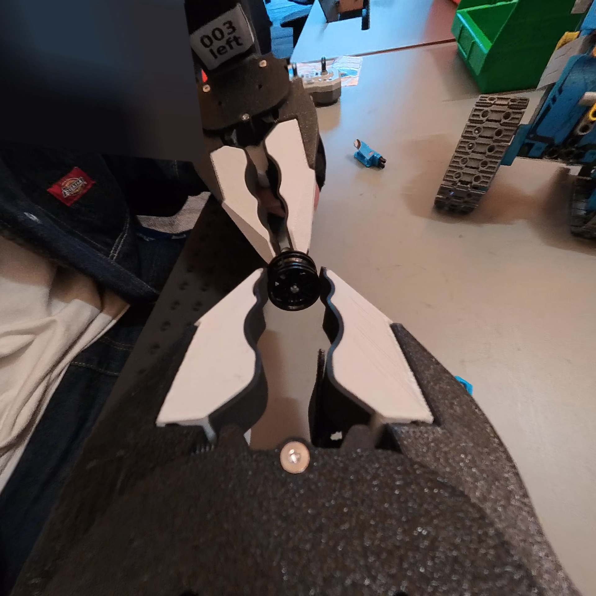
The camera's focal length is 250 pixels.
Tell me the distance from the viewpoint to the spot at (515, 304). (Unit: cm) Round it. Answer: Around 20 centimeters.
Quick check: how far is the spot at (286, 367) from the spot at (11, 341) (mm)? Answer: Roughly 272 millimeters in a straight line.
